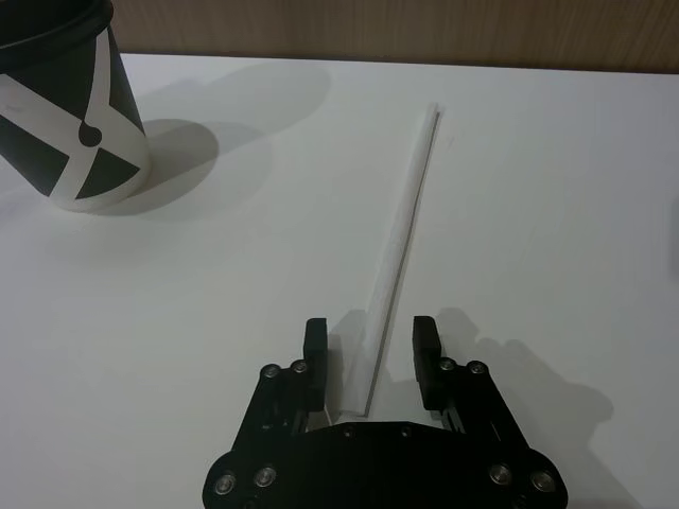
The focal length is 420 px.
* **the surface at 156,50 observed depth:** 36.6 centimeters.
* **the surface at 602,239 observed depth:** 21.2 centimeters.
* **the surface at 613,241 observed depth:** 21.1 centimeters.
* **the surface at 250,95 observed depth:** 30.8 centimeters.
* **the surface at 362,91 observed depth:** 30.5 centimeters.
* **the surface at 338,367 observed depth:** 17.4 centimeters.
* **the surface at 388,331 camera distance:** 18.4 centimeters.
